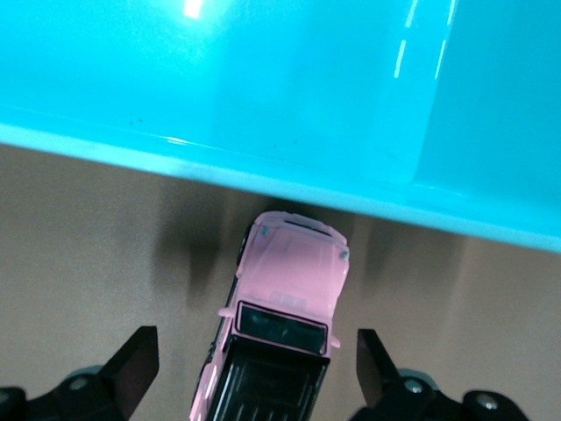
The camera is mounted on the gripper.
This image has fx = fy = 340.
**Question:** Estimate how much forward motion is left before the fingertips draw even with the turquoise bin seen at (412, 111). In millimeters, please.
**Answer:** 30

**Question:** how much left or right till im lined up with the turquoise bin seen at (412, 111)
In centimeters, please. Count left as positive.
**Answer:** -8.1

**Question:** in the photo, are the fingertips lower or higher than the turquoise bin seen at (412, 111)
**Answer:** lower

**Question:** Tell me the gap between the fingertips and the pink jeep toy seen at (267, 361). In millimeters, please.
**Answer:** 24

